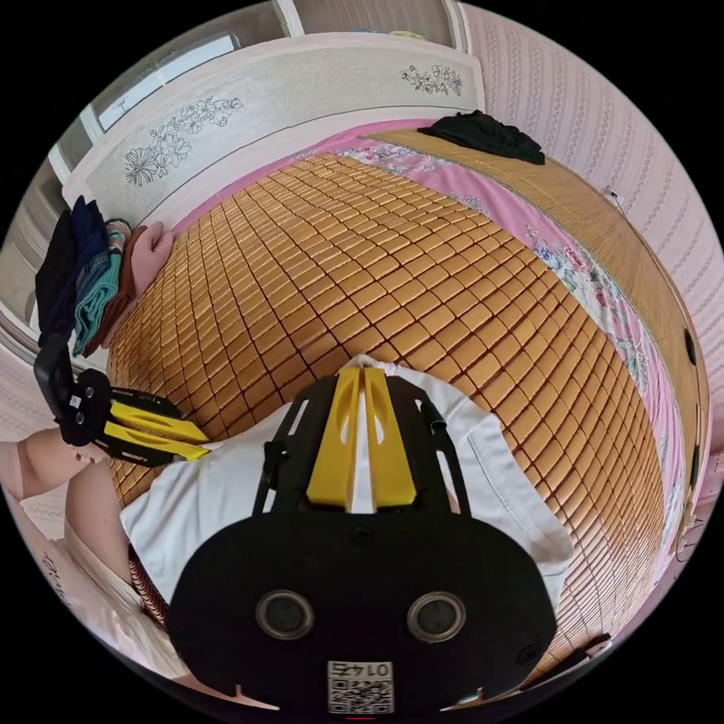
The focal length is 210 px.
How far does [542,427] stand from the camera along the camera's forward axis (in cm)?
13.8

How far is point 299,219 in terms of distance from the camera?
0.260m

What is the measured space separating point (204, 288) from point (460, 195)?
0.416m

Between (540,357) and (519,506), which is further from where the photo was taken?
(540,357)

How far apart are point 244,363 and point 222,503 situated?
0.434ft

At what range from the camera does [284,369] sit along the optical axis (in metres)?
0.179

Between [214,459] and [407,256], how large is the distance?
27.9 cm

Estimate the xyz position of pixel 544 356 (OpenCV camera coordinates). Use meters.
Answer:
(0.173, -0.012, 0.158)

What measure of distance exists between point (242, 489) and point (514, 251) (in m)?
0.389

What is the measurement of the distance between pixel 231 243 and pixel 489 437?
16.46 inches

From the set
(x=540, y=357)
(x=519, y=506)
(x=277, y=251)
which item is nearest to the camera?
(x=519, y=506)

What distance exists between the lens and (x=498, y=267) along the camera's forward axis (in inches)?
7.72

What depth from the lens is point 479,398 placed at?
0.509 feet

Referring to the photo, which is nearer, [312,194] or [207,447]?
[207,447]

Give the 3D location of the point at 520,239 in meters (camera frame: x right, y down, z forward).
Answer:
(0.219, -0.179, 0.211)

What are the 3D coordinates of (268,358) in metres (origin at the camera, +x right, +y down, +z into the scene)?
(-0.087, -0.010, 0.185)

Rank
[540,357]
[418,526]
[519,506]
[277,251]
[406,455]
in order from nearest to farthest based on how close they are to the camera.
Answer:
1. [418,526]
2. [406,455]
3. [519,506]
4. [540,357]
5. [277,251]

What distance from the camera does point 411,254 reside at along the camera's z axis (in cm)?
20.9

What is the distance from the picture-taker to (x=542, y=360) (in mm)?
157

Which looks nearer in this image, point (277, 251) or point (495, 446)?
point (495, 446)

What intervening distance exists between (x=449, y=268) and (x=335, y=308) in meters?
0.127

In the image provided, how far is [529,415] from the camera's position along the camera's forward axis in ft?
0.468

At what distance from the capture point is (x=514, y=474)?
0.127 m
